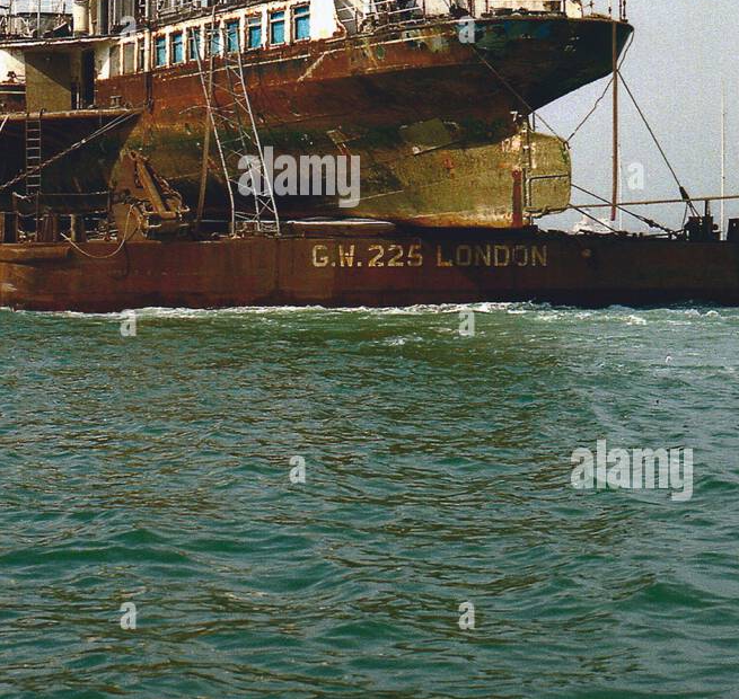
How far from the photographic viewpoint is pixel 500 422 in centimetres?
1950

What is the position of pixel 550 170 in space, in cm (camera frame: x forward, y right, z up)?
(3687, 523, 519)

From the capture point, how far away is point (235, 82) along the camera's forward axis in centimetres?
3784

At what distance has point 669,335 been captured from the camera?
105 ft

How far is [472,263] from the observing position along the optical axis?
3596cm

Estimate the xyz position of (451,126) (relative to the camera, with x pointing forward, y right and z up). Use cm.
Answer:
(3581, 234, 631)

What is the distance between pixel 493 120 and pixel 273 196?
276 inches

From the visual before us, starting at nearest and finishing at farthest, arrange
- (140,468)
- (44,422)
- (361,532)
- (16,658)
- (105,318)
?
(16,658)
(361,532)
(140,468)
(44,422)
(105,318)

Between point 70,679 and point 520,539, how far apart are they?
17.2 feet

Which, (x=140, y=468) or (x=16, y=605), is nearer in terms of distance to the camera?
(x=16, y=605)

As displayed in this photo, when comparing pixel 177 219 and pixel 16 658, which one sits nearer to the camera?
pixel 16 658

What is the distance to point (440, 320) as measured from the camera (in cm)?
3345

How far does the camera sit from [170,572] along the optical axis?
11.5 meters

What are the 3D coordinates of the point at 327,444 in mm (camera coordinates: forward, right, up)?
(17601, -578, -1293)

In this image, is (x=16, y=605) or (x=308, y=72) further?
(x=308, y=72)

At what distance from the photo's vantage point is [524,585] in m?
11.1

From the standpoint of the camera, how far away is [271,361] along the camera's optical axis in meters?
26.1

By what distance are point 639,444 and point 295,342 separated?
1262cm

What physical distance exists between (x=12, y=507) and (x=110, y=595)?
3.47 m

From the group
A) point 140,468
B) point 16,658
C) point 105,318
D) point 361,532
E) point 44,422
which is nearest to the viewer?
point 16,658

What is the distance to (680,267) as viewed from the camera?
38.3 metres

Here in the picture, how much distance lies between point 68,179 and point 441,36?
58.3ft

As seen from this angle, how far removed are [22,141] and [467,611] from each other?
131ft
